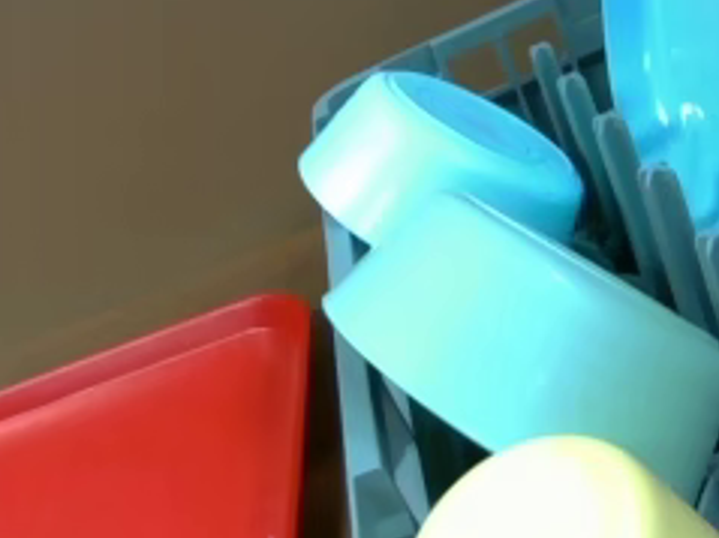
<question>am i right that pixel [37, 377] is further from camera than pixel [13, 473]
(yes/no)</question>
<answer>yes</answer>
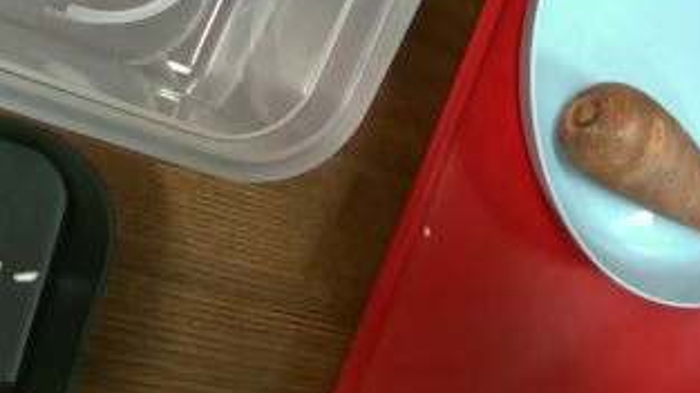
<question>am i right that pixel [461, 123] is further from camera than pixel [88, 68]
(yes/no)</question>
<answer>yes</answer>
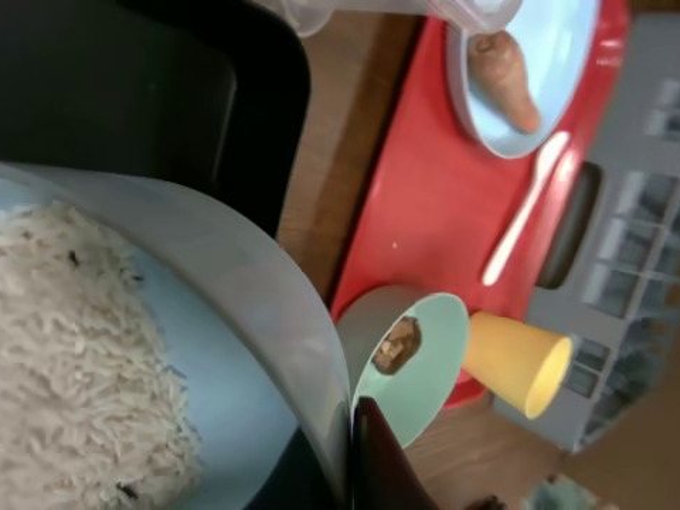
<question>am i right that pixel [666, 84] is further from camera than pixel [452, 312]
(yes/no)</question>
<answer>yes</answer>
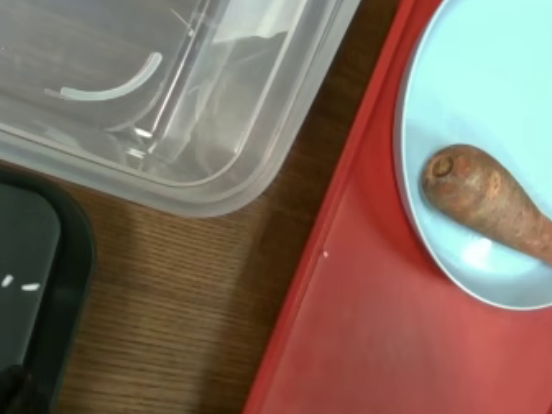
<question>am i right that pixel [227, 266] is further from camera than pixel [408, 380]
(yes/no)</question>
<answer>no</answer>
